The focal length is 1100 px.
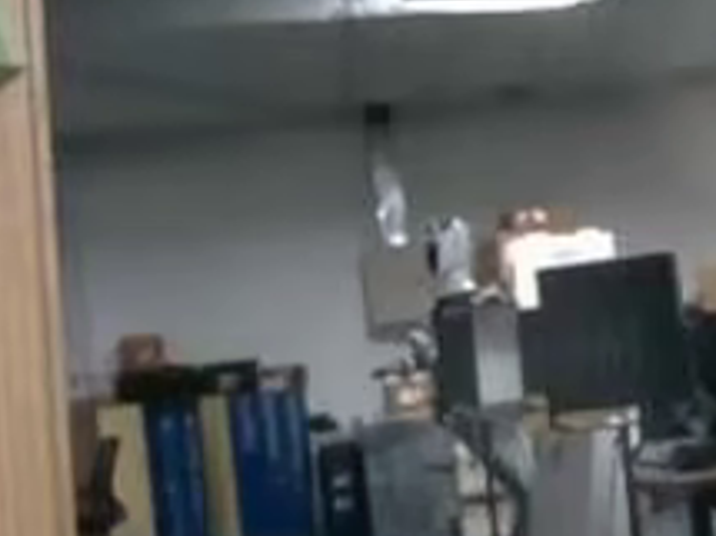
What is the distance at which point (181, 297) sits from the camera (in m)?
7.89

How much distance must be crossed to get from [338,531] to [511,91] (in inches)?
122.43

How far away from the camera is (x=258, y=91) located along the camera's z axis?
7648 mm

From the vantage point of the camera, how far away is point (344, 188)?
25.402 ft

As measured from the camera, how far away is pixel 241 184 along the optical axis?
25.783 feet

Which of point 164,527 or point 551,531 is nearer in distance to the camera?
point 551,531

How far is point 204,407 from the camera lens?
25.918 feet

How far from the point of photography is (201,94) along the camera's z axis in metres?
7.76

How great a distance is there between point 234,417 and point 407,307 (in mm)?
1409

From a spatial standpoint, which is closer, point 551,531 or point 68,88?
point 551,531

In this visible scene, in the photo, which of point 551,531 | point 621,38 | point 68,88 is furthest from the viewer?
point 68,88

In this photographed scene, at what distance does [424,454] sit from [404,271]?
167.7 centimetres

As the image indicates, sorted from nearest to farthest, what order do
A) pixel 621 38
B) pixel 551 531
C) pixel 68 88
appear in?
pixel 551 531 → pixel 621 38 → pixel 68 88

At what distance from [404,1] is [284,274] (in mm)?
2271

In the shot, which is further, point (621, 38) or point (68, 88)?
point (68, 88)

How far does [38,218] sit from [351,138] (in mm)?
5317

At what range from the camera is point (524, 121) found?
293.89 inches

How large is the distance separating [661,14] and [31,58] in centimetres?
485.2

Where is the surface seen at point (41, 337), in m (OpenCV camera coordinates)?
(-0.640, 0.153, 2.509)

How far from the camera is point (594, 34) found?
6.88 m

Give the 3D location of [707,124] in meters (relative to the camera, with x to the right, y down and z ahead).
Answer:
(2.346, -0.989, 7.213)

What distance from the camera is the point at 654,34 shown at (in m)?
6.89

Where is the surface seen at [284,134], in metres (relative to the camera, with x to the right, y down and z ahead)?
(-0.450, -0.888, 7.844)
